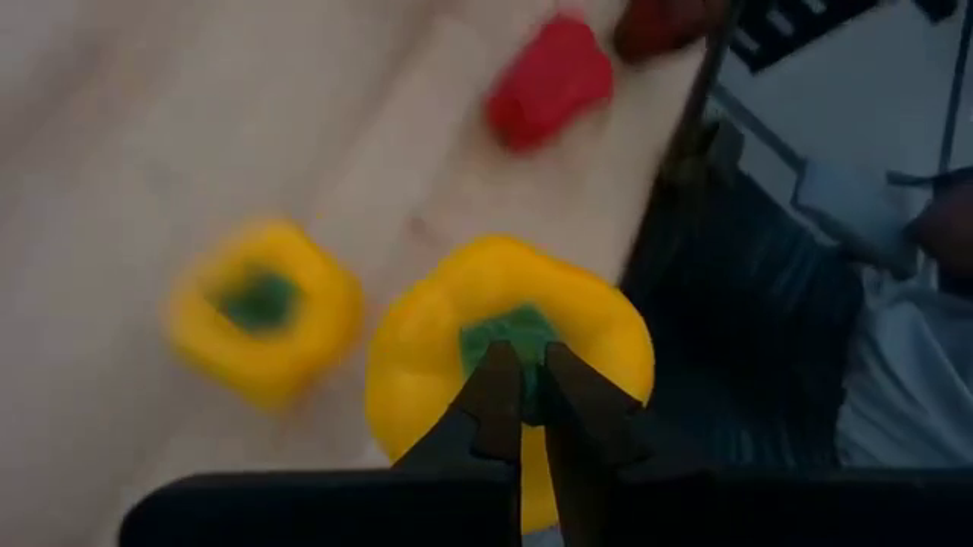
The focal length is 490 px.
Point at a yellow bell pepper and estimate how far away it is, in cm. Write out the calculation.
Pixel: (265, 306)
Edge pixels: (211, 374), (320, 251)
Size in the image = √((320 - 211)² + (374 - 251)²) = 164 px
Real size ≈ 6.4 cm
Depth = focal length × real size / size in the image = 490 × 6.4 / 164 = 19.1 cm
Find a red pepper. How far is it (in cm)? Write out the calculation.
Pixel: (555, 81)
Edge pixels: (489, 121), (597, 46)
Size in the image = √((597 - 489)² + (121 - 46)²) = 131 px
Real size ≈ 7.9 cm
Depth = focal length × real size / size in the image = 490 × 7.9 / 131 = 29.5 cm
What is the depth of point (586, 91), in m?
0.30
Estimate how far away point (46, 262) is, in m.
0.23
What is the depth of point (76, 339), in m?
0.23
